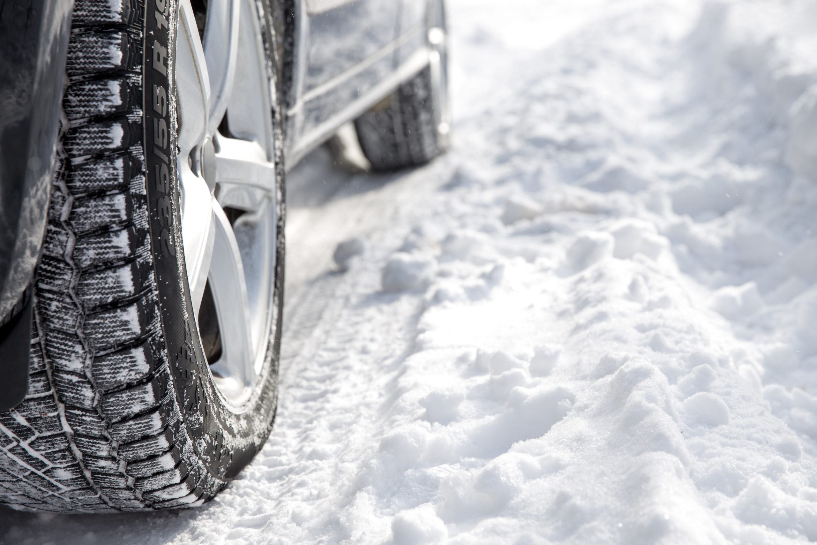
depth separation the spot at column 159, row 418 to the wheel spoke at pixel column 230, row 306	146 mm
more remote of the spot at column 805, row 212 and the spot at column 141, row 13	The spot at column 805, row 212
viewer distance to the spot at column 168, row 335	675 mm
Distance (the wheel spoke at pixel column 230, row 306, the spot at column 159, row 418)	173 mm
